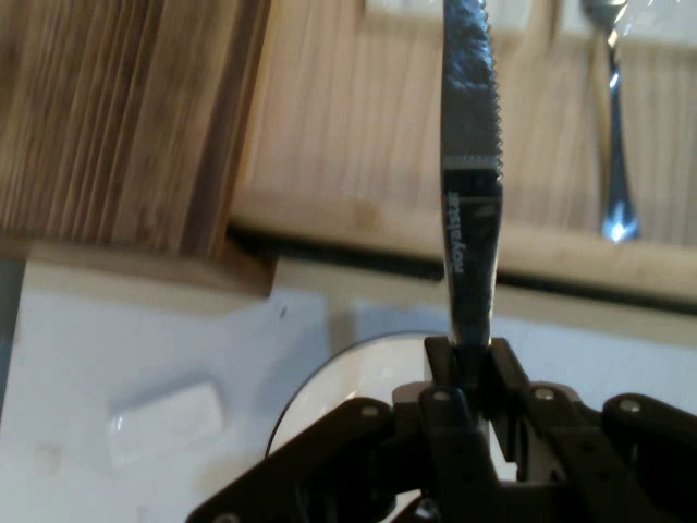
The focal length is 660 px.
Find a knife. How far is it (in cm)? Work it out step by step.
Location: (471, 142)
Edges: (441, 187), (501, 187)
Apparent size = 501 − 441 = 60 px
Actual size ≈ 1.4 cm
Distance = focal length × actual size ÷ apparent size = 660 × 1.4 ÷ 60 = 15.4 cm
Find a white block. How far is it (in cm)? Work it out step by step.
Location: (175, 420)
Edges: (108, 445), (219, 404)
Apparent size = √((219 − 108)² + (445 − 404)²) = 118 px
Actual size ≈ 7.7 cm
Distance = focal length × actual size ÷ apparent size = 660 × 7.7 ÷ 118 = 43.1 cm
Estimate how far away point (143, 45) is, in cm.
32.8
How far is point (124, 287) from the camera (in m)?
0.452
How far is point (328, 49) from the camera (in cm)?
43.5
